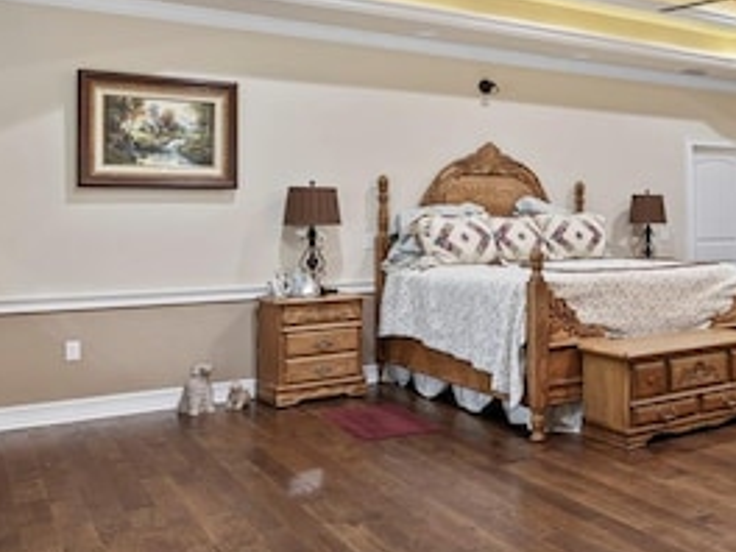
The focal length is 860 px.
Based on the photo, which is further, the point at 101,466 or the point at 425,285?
the point at 425,285

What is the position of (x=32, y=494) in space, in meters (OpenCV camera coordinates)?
(-1.32, 0.89, 4.00)

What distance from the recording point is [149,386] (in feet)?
18.2

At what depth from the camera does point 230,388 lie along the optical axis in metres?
5.61

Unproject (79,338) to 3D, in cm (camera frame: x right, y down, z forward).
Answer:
(-157, 34, 540)

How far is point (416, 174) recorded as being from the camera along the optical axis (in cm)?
618

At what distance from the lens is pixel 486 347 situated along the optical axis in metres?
4.69

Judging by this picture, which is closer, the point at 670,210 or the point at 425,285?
the point at 425,285

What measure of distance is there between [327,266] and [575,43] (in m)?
2.45

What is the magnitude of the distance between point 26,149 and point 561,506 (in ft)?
11.8

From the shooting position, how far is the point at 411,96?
243 inches

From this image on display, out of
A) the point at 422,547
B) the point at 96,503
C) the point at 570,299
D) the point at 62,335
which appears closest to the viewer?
the point at 422,547

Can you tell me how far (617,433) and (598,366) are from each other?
0.36m

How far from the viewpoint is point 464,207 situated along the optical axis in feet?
19.9

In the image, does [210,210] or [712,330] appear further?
[210,210]

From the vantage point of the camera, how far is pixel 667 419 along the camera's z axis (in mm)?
4155

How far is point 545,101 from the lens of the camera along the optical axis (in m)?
6.63

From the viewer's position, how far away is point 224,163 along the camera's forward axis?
5.65 m

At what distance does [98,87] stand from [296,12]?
48.6 inches

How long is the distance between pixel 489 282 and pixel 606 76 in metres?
3.04

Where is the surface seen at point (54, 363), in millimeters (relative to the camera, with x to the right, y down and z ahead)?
(-1677, 473, 5360)

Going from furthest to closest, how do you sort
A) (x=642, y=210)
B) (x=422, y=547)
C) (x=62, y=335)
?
1. (x=642, y=210)
2. (x=62, y=335)
3. (x=422, y=547)

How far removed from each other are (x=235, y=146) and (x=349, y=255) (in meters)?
1.04
